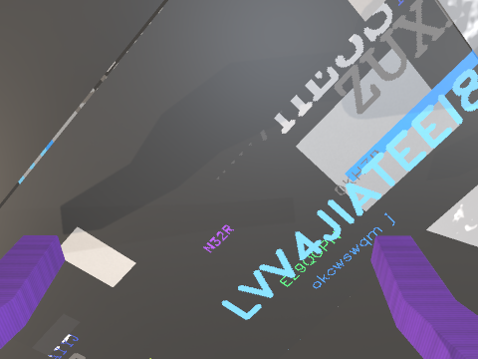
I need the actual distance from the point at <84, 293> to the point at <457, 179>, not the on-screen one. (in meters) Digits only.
0.131
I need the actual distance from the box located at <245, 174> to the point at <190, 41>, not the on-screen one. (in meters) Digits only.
0.041
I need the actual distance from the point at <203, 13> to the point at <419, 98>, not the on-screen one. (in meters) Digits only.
0.068
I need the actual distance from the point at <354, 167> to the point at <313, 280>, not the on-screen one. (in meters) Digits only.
0.045
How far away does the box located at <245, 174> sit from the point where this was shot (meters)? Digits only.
0.119
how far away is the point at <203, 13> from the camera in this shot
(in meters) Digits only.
0.100
